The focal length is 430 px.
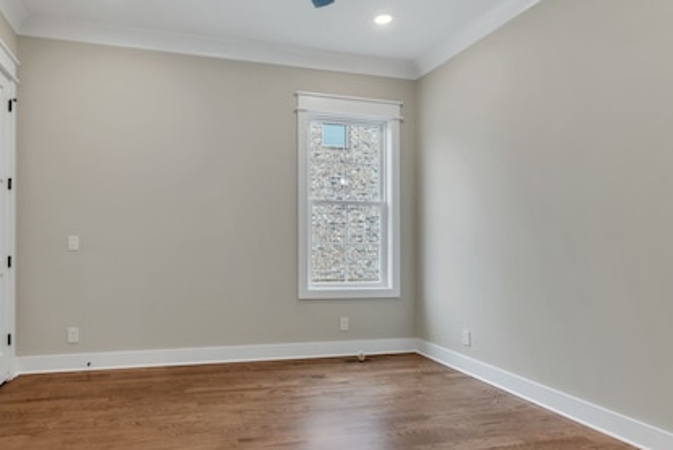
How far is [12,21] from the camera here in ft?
9.86

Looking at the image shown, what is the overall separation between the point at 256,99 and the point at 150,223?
4.81ft

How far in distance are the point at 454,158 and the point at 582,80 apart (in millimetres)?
1230

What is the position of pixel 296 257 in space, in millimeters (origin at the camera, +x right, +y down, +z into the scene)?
(-398, 308, 4018)

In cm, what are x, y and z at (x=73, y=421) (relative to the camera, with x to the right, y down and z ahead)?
(-157, 118, 234)

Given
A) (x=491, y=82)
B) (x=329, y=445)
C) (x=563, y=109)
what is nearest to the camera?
(x=329, y=445)

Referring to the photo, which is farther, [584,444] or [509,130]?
[509,130]

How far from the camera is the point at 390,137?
14.7 feet

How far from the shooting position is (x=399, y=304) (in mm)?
4407

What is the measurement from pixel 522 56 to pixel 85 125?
3.39m

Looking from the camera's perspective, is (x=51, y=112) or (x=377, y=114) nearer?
(x=51, y=112)

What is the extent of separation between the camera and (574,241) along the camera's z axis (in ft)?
9.61

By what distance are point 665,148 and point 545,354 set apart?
4.68 ft

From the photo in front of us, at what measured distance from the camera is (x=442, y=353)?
13.3 feet

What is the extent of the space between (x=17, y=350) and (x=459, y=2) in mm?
4327

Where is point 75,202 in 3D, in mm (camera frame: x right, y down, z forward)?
(-2154, -188, 3288)

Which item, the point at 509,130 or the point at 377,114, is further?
the point at 377,114

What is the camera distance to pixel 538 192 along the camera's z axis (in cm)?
318

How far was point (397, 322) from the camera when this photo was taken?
4391mm

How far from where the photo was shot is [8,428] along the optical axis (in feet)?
7.23

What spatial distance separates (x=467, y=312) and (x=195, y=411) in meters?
2.35

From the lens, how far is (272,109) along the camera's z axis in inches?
157

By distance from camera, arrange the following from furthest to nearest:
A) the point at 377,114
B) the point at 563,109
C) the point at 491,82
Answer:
1. the point at 377,114
2. the point at 491,82
3. the point at 563,109
